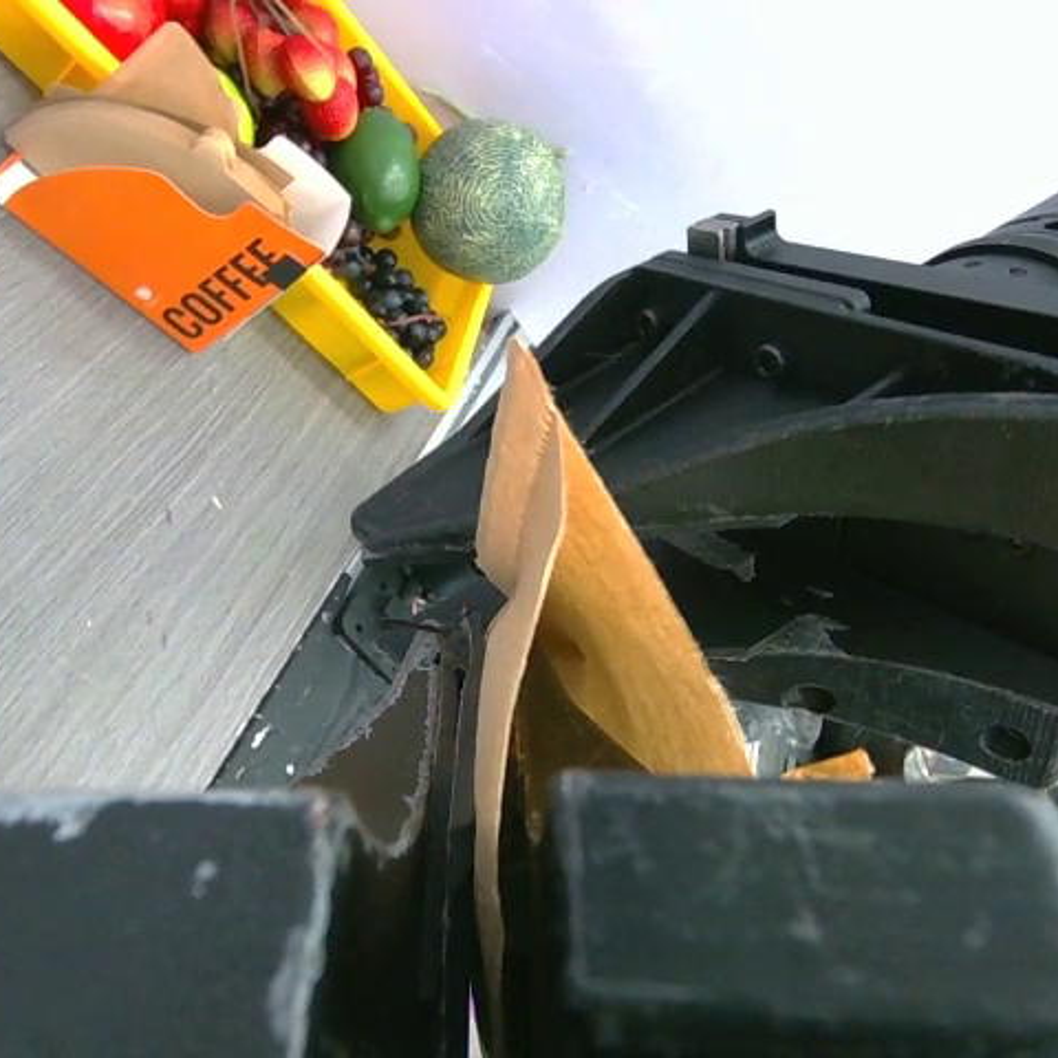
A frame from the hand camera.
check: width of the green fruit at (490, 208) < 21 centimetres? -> Yes.
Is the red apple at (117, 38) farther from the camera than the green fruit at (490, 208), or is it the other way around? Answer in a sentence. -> The green fruit is the more distant one.
